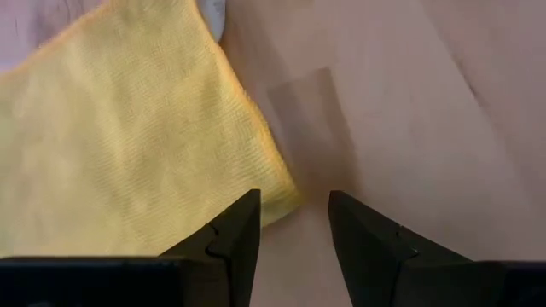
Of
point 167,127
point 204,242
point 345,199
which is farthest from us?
point 167,127

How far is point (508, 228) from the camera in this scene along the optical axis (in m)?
0.105

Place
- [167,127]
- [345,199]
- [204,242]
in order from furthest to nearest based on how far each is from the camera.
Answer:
[167,127] > [345,199] > [204,242]

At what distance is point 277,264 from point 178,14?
0.424 feet

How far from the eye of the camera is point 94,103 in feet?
0.469

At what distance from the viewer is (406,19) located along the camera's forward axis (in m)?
0.129

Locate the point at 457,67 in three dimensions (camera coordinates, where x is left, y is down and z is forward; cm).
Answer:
(-8.1, -3.9, 12.1)

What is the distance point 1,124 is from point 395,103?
209mm

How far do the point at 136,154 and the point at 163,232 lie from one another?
0.040 meters

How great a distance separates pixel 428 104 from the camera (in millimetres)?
120

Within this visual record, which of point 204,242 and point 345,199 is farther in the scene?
point 345,199

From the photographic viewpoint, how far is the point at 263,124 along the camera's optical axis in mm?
121

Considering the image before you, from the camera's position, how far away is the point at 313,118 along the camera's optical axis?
12.7cm

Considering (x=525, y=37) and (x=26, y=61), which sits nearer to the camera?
(x=525, y=37)

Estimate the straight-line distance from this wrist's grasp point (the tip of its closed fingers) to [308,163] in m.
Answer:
0.021

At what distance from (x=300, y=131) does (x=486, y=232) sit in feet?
0.275

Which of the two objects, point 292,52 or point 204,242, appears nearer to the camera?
point 204,242

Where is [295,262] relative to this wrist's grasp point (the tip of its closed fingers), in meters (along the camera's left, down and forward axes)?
(0.002, 0.025, 0.005)

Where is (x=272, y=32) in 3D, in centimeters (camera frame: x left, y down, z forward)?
(0.1, -6.2, 13.9)

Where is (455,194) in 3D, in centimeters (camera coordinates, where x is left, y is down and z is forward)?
(-7.3, 1.6, 11.0)

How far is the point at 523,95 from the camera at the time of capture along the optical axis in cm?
11.4

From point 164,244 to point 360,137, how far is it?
10.1cm

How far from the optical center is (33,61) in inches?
6.09

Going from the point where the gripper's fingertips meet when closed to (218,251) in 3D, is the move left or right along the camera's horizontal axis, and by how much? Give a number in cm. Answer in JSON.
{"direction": "left", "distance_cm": 2.3}

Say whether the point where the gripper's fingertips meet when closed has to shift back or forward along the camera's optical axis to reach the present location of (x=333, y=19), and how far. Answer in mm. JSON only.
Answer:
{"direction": "forward", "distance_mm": 26}

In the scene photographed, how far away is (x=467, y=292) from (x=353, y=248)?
1.62 inches

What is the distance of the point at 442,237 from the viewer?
0.108 meters
